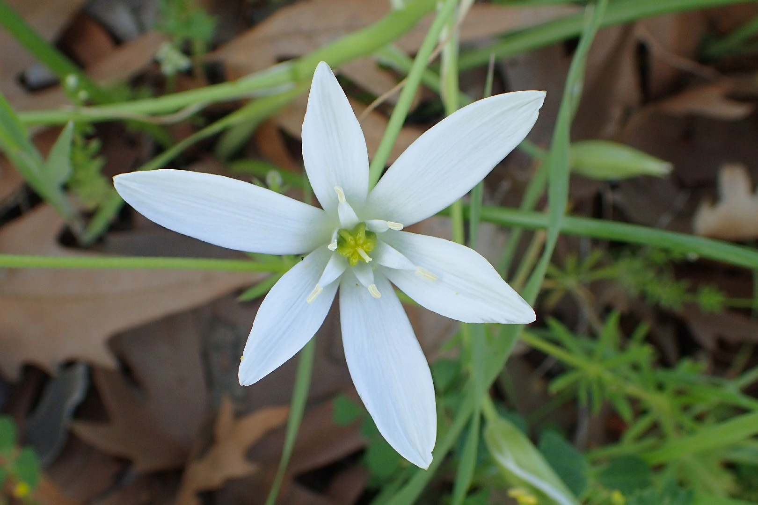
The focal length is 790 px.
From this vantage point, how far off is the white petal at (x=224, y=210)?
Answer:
around 6.9 cm
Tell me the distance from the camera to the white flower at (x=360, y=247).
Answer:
around 7.8 cm
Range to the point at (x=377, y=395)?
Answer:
around 7.4 cm
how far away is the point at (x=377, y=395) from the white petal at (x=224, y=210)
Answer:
around 2.2 cm
